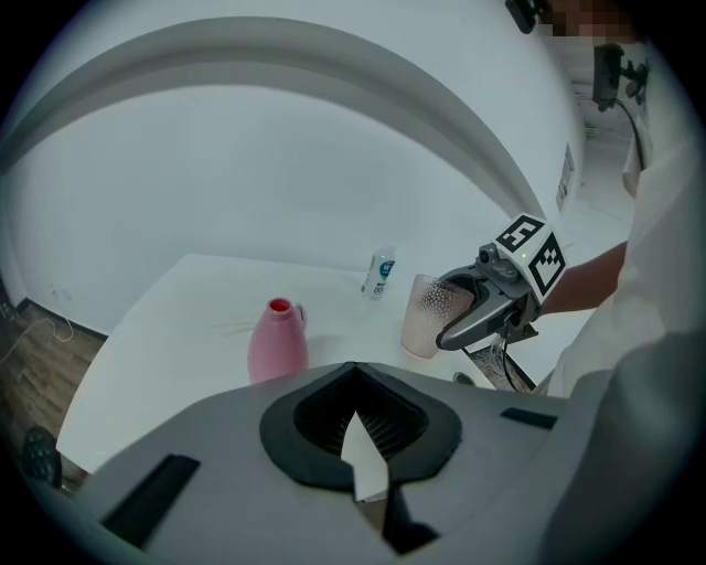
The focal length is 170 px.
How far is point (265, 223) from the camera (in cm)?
51.1
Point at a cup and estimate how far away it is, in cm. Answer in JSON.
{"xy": [437, 300], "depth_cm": 17.4}
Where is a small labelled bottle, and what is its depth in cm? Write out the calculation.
Pixel: (383, 259)
Endpoints: (368, 297), (388, 247)
Apparent span = √((388 - 368)² + (297 - 247)²) = 54 px
Physical span ≈ 15.7 cm
Distance from the camera = focal length · physical span / apparent span = 170 · 15.7 / 54 = 49.4 cm
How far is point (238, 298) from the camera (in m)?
0.34
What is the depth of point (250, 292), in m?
0.38
